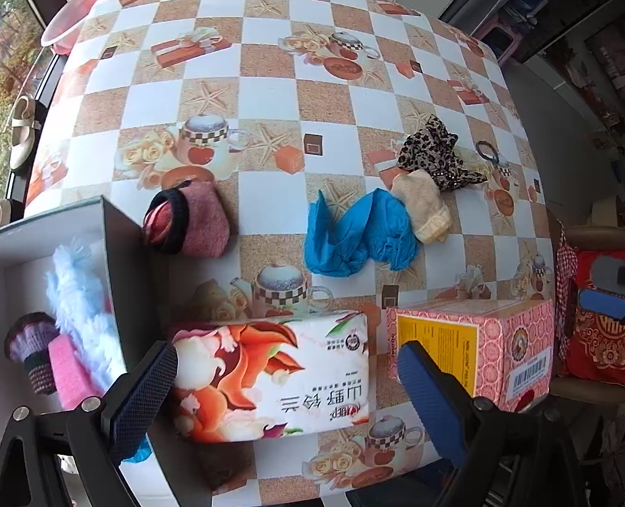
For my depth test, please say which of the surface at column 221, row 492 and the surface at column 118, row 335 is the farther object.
The surface at column 221, row 492 is further away.
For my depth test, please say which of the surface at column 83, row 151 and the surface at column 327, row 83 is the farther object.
The surface at column 327, row 83 is further away.
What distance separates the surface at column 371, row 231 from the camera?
Approximately 0.269 m.
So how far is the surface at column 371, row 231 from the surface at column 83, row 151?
0.316 m or so.
